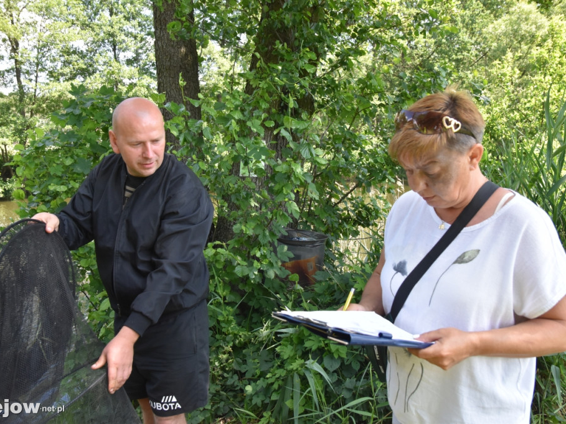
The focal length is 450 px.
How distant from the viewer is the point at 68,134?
327cm

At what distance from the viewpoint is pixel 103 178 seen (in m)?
2.28

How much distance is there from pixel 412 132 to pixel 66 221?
5.21 feet

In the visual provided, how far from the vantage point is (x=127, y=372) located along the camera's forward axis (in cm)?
176

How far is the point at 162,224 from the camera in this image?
201 centimetres

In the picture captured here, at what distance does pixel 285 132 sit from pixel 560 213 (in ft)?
6.02

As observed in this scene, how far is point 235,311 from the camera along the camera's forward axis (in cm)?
368

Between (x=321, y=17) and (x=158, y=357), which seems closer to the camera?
(x=158, y=357)

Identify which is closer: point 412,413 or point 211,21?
point 412,413

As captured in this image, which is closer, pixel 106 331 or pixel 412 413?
pixel 412 413

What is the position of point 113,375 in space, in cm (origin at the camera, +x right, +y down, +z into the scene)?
(-64, 62, 169)

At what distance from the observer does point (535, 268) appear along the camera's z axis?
3.94 ft

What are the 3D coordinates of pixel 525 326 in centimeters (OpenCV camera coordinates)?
(66, 31, 124)

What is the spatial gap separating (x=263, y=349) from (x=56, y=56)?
85.0 ft

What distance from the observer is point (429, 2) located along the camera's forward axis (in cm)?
429

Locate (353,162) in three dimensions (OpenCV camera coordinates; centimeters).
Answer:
(68, -48, 438)

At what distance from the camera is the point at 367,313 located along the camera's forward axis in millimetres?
1555

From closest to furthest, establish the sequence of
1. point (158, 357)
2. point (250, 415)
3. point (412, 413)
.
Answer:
point (412, 413) → point (158, 357) → point (250, 415)

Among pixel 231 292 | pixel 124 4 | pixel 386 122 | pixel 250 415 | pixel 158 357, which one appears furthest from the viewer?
pixel 124 4

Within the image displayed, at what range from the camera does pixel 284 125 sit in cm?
349

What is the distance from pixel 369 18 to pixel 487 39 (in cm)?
2158

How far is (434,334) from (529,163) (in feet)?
7.27

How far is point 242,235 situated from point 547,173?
6.96 ft
